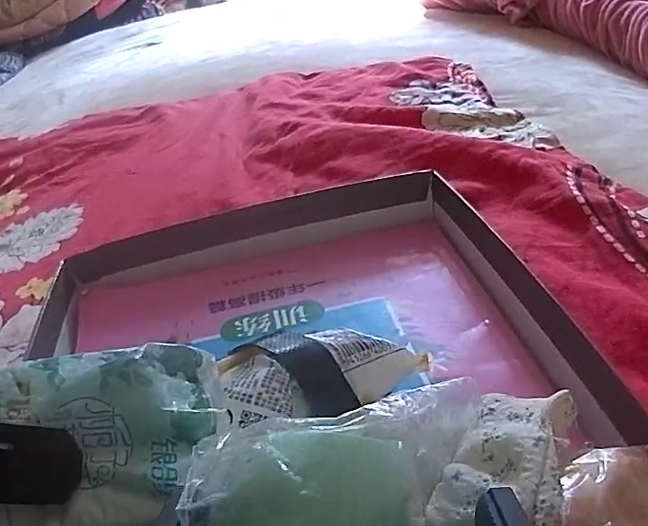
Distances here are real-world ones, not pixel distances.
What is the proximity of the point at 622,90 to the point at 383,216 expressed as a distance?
40.3 centimetres

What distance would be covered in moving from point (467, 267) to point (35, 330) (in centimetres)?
22.1

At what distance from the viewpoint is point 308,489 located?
0.338 feet

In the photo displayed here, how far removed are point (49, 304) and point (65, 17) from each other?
1.787 meters

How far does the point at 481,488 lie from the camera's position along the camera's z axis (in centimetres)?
10.9

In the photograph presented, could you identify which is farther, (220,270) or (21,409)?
(220,270)

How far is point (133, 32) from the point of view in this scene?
1475mm

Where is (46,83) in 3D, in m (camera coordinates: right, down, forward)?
(-0.585, -0.397, 1.111)

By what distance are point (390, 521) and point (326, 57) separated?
77.1cm

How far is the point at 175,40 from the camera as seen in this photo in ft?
3.964

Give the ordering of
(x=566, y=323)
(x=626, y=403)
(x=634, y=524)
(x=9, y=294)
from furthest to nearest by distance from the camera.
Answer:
1. (x=9, y=294)
2. (x=566, y=323)
3. (x=626, y=403)
4. (x=634, y=524)

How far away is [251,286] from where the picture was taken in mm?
313

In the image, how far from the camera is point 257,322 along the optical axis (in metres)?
0.287

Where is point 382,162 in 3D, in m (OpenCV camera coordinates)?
(0.041, -0.072, 0.415)

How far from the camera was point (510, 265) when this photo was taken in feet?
0.848

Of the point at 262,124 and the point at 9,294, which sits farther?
the point at 262,124

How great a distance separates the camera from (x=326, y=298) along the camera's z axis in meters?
0.296

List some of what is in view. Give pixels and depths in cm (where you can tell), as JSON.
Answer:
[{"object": "snack packet", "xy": [321, 371], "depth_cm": 19.6}, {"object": "tissue pack", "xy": [55, 418]}]
